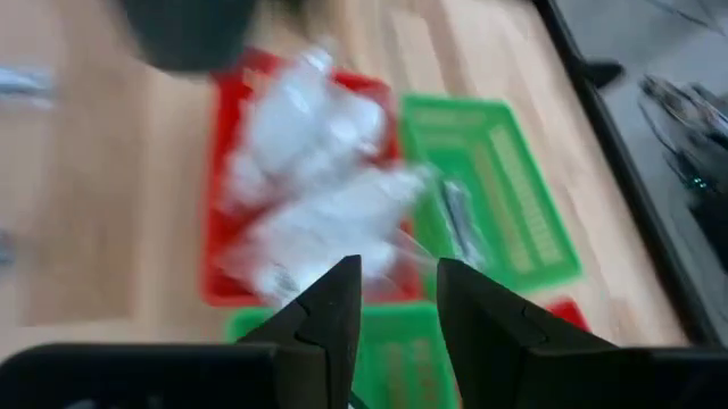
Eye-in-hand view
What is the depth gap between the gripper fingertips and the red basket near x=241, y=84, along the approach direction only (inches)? 5.4
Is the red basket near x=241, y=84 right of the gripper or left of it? left
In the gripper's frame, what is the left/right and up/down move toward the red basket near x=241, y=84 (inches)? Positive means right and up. [-3.3, 1.9]
